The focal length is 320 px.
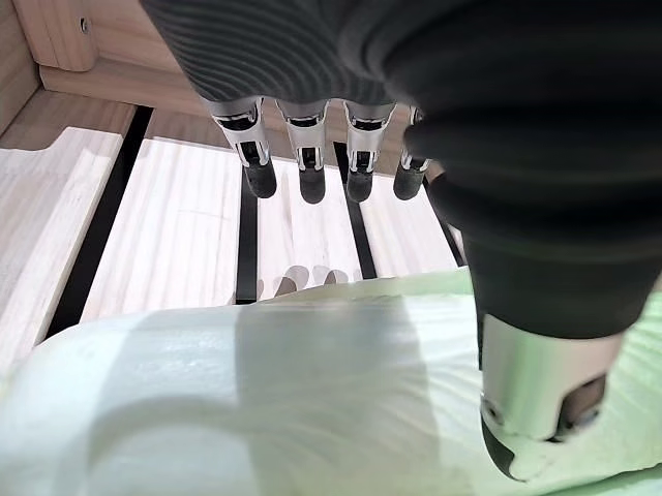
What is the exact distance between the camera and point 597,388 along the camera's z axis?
0.063 meters

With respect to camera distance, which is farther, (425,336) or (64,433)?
(425,336)

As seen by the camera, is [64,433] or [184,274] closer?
[64,433]

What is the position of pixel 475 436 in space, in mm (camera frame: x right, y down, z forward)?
(62, 76, 144)

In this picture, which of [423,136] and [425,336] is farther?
[425,336]

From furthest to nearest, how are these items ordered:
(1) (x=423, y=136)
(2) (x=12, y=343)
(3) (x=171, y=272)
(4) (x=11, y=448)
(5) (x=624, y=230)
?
1. (3) (x=171, y=272)
2. (2) (x=12, y=343)
3. (4) (x=11, y=448)
4. (1) (x=423, y=136)
5. (5) (x=624, y=230)

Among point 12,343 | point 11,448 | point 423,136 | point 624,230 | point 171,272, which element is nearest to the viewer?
point 624,230

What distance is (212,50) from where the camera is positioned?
7.2cm

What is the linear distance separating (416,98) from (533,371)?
59mm

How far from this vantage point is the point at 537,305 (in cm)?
5.6

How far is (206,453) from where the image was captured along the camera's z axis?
12.9 cm

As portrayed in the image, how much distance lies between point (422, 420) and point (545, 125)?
137mm

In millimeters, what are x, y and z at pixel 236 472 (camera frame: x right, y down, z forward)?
(-39, 81, 127)

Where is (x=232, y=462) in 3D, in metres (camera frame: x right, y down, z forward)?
(-0.042, 0.078, 0.129)

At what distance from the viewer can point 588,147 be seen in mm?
43

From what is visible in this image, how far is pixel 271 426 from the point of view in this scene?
0.142 m

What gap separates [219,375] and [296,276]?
0.101 m

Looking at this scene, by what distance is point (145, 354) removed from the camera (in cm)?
14.6

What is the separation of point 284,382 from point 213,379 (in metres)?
0.032

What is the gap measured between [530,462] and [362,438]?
7.7 centimetres

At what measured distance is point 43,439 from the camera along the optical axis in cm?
12.2

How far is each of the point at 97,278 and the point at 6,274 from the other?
4.3cm

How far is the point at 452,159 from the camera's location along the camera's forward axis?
6.4cm
